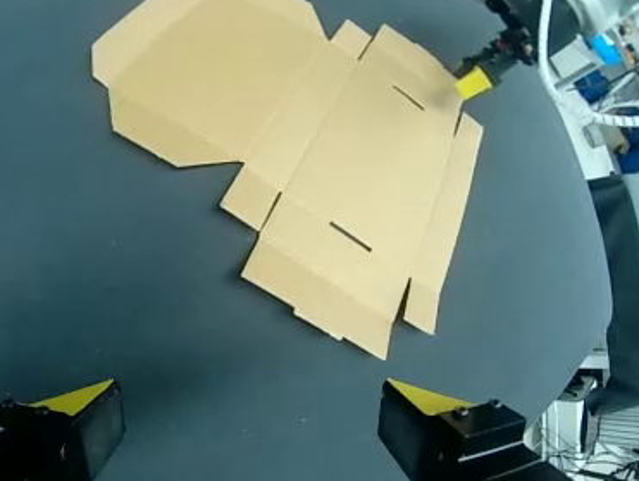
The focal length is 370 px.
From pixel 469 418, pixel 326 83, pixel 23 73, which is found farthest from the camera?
pixel 326 83

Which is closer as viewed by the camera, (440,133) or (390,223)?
(390,223)

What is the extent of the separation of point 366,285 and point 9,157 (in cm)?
32.1

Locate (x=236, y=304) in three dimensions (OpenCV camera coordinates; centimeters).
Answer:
(-6.1, 4.7, 26.1)

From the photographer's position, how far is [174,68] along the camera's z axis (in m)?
0.283

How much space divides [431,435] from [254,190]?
0.240 meters

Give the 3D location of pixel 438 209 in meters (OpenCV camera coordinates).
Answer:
(0.126, -0.033, 0.368)

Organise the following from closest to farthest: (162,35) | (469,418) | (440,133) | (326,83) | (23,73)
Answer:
(469,418)
(23,73)
(162,35)
(326,83)
(440,133)

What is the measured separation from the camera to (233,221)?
0.275 m

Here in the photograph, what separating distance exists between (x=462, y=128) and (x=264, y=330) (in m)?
0.345

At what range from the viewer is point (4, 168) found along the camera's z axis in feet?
0.667

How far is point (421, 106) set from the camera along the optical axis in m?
0.398

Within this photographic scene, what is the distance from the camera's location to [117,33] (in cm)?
26.8

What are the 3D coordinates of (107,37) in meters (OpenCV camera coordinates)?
(-0.189, -0.201, 0.263)

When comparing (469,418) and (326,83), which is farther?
(326,83)

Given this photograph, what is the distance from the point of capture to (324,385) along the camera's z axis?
27.6cm

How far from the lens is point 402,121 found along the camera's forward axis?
0.377 m

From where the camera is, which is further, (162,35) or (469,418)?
(162,35)

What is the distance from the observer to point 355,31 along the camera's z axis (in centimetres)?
38.8

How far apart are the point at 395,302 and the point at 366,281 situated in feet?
0.118

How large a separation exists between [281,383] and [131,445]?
124 millimetres

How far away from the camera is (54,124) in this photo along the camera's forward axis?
0.749ft

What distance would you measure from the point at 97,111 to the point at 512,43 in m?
0.439
